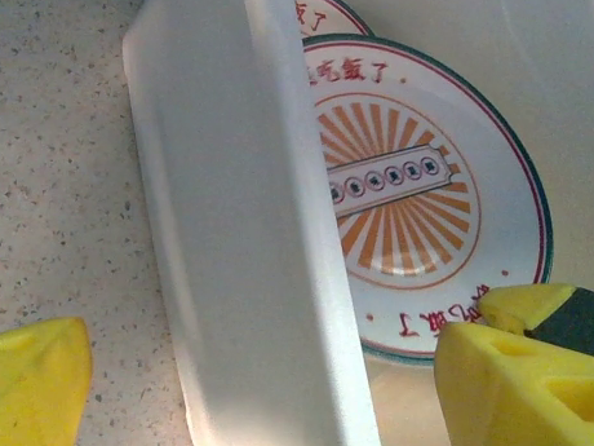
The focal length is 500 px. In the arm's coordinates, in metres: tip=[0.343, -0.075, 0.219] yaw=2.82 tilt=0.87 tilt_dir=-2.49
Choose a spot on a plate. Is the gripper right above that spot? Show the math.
Plate: pixel (442, 210)
Going straight down, the gripper lands at: (45, 297)
Error right in the picture ~ 0.163 m
Error up in the picture ~ 0.045 m
Picture right, in the arm's axes = (cos(yaw), sin(yaw)) = (cos(2.82), sin(2.82)) = (-0.949, 0.316)
Picture up, in the arm's axes = (-sin(yaw), cos(yaw)) = (-0.316, -0.949)
Move = error right * picture right + error up * picture up = 0.163 * (-0.949, 0.316) + 0.045 * (-0.316, -0.949) = (-0.169, 0.009) m
Goal = tip + move = (0.343, -0.075) + (-0.169, 0.009) = (0.174, -0.066) m
Length of the move = sqrt((-0.169)**2 + 0.009**2) = 0.169 m
Lined up (within 0.02 m)? 0.169 >= 0.02, so no
